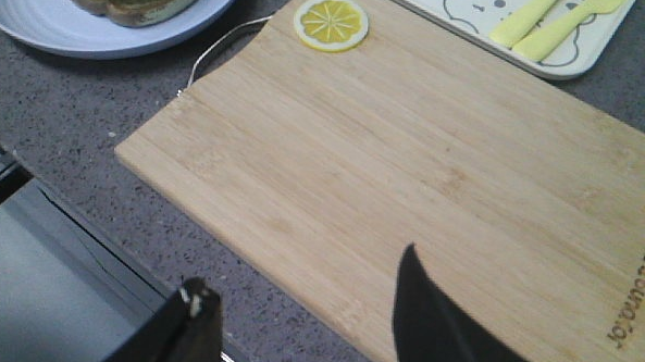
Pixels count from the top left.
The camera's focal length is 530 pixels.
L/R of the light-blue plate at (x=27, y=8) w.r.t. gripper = Left.
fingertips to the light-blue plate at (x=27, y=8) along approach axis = 355 mm.
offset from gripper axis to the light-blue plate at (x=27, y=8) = Left: 221 mm / up: 38 mm.
